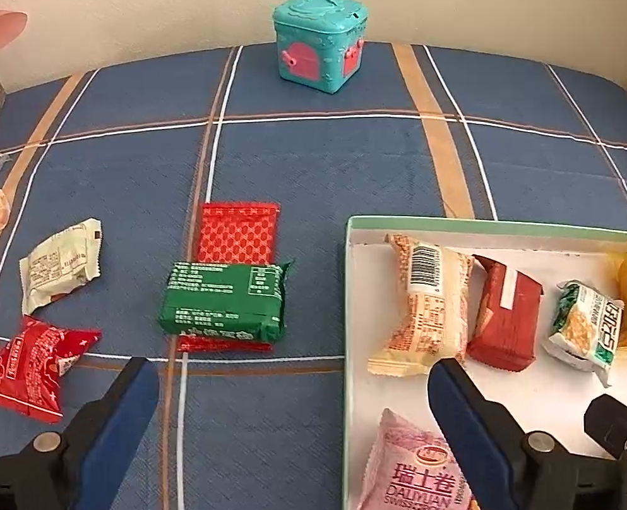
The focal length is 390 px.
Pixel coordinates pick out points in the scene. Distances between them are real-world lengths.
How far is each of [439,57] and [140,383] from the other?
48.5 cm

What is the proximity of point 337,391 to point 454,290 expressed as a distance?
0.10 m

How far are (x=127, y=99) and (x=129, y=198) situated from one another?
0.16 meters

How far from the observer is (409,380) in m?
0.23

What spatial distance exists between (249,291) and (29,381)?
0.15 meters

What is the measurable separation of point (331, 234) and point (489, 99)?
10.33 inches

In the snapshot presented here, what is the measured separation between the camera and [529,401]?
0.727 ft

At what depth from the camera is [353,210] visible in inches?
11.72

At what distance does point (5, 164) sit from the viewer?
334mm

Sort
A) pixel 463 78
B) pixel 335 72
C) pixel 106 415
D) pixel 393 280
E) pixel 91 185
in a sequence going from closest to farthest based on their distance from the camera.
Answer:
1. pixel 106 415
2. pixel 393 280
3. pixel 91 185
4. pixel 335 72
5. pixel 463 78

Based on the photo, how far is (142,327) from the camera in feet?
0.81

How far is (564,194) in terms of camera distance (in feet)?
1.03

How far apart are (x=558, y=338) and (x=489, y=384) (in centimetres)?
5.8

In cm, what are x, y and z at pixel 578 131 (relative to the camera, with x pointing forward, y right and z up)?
(36.9, 31.8, 14.7)

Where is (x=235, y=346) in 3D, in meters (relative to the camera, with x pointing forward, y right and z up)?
(0.233, -0.048, -0.057)

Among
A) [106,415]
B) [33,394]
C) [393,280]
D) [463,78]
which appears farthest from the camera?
[463,78]

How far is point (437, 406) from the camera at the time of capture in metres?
0.10

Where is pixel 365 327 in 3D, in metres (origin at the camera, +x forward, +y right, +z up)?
(0.249, 0.034, -0.047)

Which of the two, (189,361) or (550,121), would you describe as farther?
(550,121)

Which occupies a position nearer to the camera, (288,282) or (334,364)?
(334,364)

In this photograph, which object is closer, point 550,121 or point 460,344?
point 460,344

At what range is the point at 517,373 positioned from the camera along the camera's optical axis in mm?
232

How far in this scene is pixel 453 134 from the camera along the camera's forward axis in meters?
0.34
